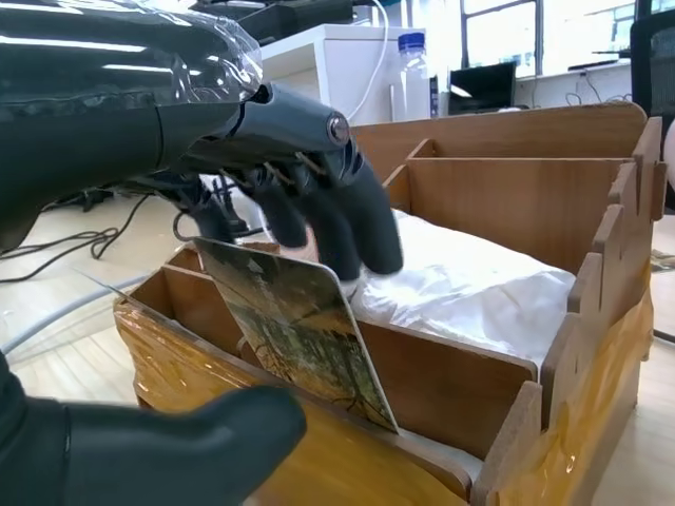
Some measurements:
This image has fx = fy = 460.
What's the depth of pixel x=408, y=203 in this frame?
23 cm

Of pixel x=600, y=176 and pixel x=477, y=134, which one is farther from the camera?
pixel x=477, y=134

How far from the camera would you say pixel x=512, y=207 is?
20 cm

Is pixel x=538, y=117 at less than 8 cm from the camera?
no

